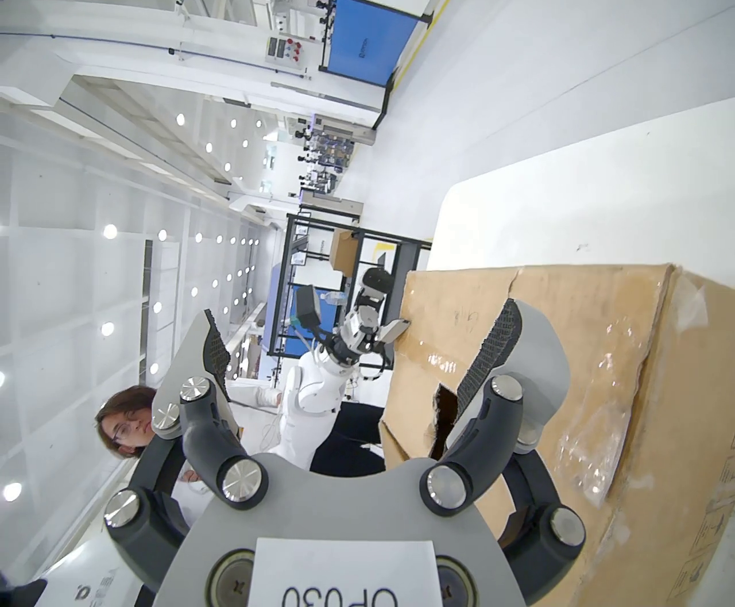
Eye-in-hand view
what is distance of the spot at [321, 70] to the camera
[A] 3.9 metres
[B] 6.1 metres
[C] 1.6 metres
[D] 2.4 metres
[A] 3.9 metres
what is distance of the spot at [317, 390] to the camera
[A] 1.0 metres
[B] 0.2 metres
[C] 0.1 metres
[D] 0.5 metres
[D] 0.5 metres
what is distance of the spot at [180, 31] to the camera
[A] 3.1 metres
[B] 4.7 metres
[A] 3.1 metres
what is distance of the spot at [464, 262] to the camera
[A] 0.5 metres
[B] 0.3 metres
[A] 0.5 metres
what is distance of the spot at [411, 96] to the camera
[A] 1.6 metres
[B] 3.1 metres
[B] 3.1 metres
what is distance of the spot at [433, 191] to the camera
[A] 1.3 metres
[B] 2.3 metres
[B] 2.3 metres
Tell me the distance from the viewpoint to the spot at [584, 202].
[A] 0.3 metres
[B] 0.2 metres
[A] 0.3 metres
